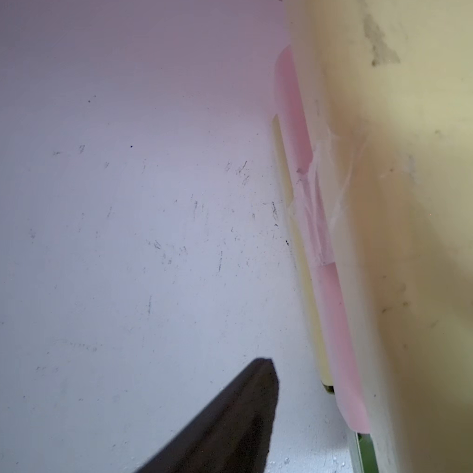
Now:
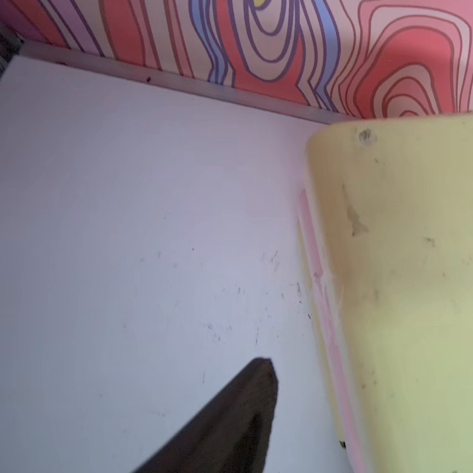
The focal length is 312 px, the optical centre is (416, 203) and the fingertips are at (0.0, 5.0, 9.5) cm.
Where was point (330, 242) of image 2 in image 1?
[331, 79]
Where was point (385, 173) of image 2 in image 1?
out of view
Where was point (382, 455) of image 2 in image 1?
[410, 410]
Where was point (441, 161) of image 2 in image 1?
out of view
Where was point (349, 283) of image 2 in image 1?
[363, 143]
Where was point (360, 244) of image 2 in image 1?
[385, 80]
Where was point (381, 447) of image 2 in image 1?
[410, 399]
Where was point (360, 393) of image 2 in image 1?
[378, 321]
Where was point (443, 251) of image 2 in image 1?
out of view
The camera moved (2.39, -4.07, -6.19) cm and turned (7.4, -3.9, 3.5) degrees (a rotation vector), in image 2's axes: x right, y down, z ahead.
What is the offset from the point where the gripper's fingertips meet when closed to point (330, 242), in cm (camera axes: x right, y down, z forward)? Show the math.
In image 1: (331, 79)
Lens distortion: small
With the camera's turn undone = (331, 79) rotated by (-7.4, 3.9, -3.5) degrees = (351, 130)
Disparity in y = 130 - 242 = -112 px
Pixels from centre = 130 - 203 = -73 px
Depth = (focal length * move down - pixels from centre * move ahead) / disparity = (312 * (-4.07) - (-73) * (-6.19)) / (-112) = (-1269.84 - 451.87) / (-112) = -1721.71 / (-112) = 15.4 cm
Right of the camera = (x - centre x) * depth / focal length = (330 - 416) * 15.4 / 312 = -4.2 cm
Down from the camera = (y - centre y) * depth / focal length = (242 - 203) * 15.4 / 312 = 1.9 cm
Offset = (right, down, depth) - fingertips = (-4.2, 1.9, 15.4) - (0.0, 5.0, 9.5) = (-4.2, -3.1, 5.9) cm
Between the fingers? no
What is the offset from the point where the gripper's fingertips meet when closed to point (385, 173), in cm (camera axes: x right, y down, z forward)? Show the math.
In image 1: out of view, so can't triangulate
Depth: about 17.4 cm
Right of the camera: about -1.7 cm
Down from the camera: about -1.5 cm
Offset = (right, down, depth) - fingertips = (-1.7, -1.5, 17.4) - (0.0, 5.0, 9.5) = (-1.7, -6.5, 7.9) cm
Between the fingers? no
